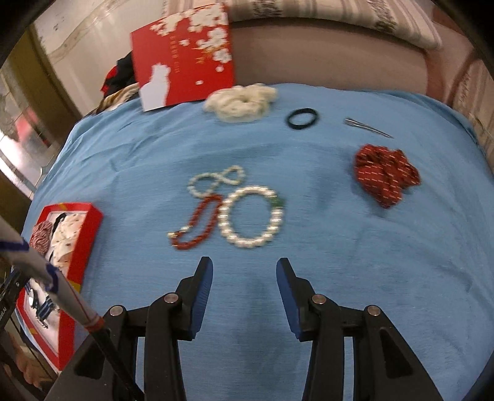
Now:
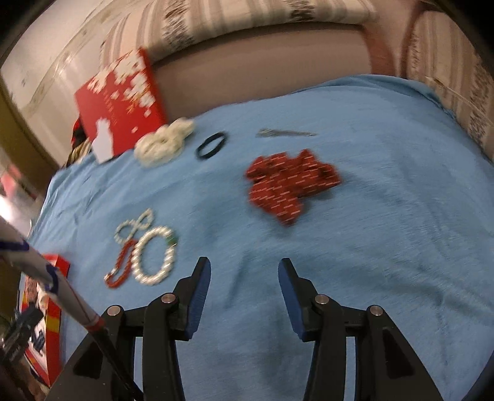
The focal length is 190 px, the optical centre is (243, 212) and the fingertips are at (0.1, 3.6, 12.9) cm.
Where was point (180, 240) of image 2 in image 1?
[288, 203]
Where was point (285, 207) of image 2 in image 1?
[393, 192]
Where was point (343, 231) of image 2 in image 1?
[429, 223]
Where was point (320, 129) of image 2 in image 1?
[394, 134]
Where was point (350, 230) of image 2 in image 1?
[433, 224]
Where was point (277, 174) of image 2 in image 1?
[388, 163]
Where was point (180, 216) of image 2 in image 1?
[283, 179]
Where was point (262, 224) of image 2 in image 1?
[363, 202]
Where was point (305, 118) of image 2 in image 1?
[381, 120]
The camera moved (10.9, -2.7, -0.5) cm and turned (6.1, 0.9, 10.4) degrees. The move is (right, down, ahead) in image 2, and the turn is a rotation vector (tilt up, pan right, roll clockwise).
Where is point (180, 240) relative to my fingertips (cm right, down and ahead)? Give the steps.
In image 1: (288, 203)
Lens distortion: small
Corrected for the turn = (288, 203) rotated by (-6.1, -0.9, -10.4) degrees = (284, 215)
Shift in x = 284 - 180 = 104 px
Pixels from centre = 284 - 243 = 41 px
Depth = (focal length * move right - pixels from centre * move ahead) / shift = (190 * 10.9 - 41 * (-0.5)) / 104 = (2071 - (-20.5)) / 104 = 2091.5 / 104 = 20.1 cm
Right of the camera ≈ -7.0 cm
Down from the camera ≈ 3.0 cm
Offset = (right, down, depth) - fingertips = (-7.0, 3.0, 20.1) - (0.1, 3.6, 12.9) = (-7.1, -0.6, 7.2) cm
Between the fingers? no
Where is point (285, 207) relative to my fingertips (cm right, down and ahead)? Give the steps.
In image 1: (393, 192)
Lens distortion: too large to triangulate
Depth ≈ 15.9 cm
Right of the camera = (x - centre x) * depth / focal length = (285 - 243) * 15.9 / 190 = 3.5 cm
Down from the camera = (y - centre y) * depth / focal length = (207 - 212) * 15.9 / 190 = -0.4 cm
Offset = (right, down, depth) - fingertips = (3.5, -0.4, 15.9) - (0.1, 3.6, 12.9) = (3.4, -4.0, 3.0) cm
Between the fingers? no
